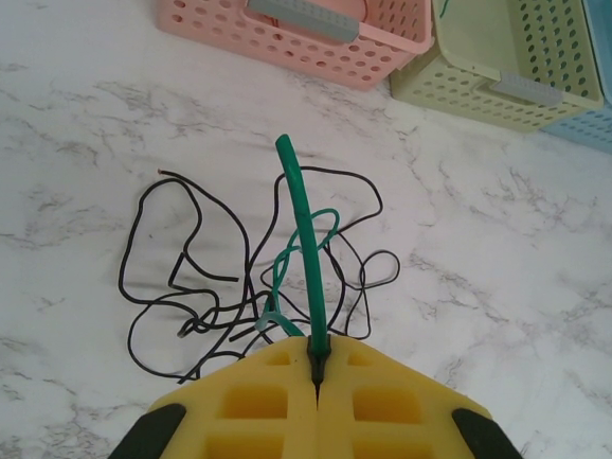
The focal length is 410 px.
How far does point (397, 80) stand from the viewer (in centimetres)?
39.1

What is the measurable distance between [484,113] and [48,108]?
38.8 centimetres

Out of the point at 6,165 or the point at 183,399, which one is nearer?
the point at 183,399

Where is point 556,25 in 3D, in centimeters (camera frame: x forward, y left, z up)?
(45.6, -28.1, 22.8)

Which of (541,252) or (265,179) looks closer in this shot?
(265,179)

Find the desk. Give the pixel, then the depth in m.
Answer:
(528, 300), 0.411 m

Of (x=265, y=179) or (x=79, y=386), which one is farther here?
(x=265, y=179)

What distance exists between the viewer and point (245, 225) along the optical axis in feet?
1.028

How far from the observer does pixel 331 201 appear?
0.348m

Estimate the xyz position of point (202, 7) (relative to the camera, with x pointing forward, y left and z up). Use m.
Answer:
(0.293, 0.073, 0.156)

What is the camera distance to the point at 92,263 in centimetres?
26.6

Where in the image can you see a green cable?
[303, 219]

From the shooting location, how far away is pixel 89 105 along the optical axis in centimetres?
29.0

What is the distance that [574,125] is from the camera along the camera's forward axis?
46.3 centimetres

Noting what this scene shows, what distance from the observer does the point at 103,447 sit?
0.799 feet

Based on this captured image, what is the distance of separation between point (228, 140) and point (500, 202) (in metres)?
0.288

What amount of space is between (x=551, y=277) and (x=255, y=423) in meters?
0.460

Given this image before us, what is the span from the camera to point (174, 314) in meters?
0.278

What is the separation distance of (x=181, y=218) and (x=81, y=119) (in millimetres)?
96
